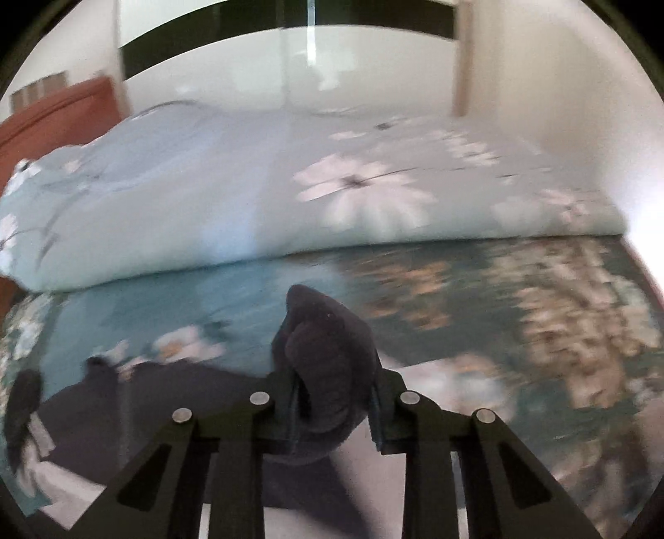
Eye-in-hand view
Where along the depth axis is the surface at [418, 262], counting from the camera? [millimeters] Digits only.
322
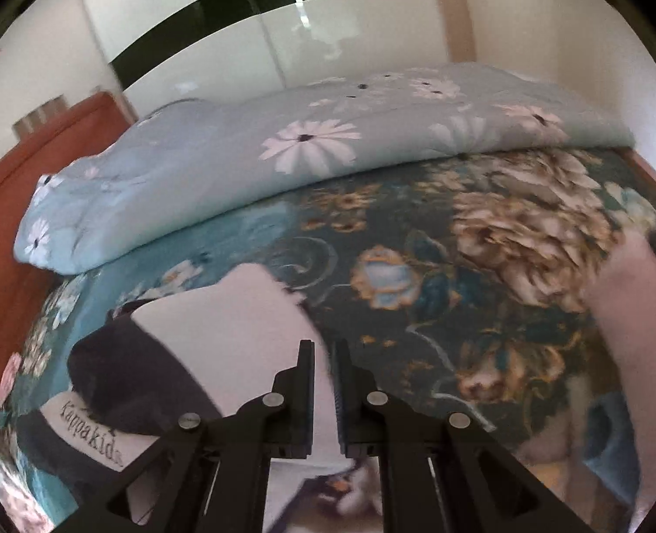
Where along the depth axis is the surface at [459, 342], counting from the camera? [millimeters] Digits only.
203
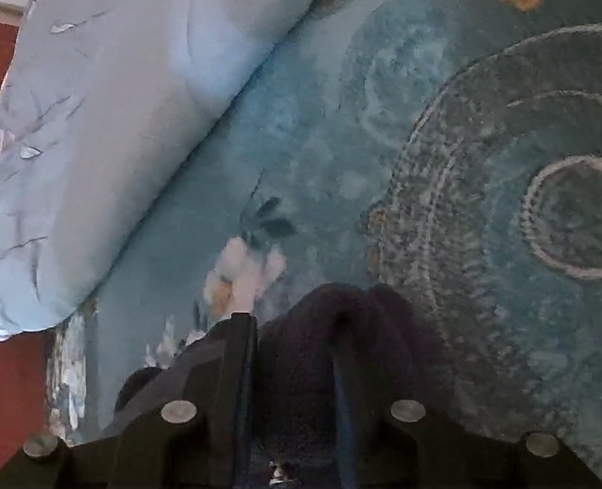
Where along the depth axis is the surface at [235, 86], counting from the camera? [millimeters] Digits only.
289
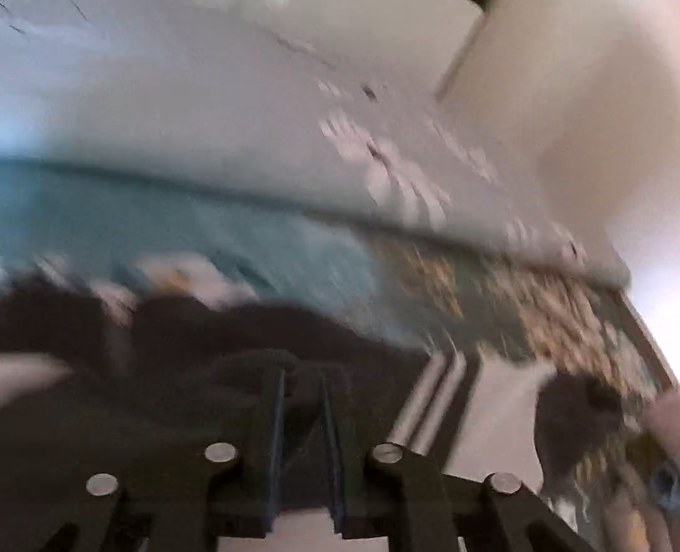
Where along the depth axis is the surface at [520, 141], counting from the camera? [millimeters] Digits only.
2363
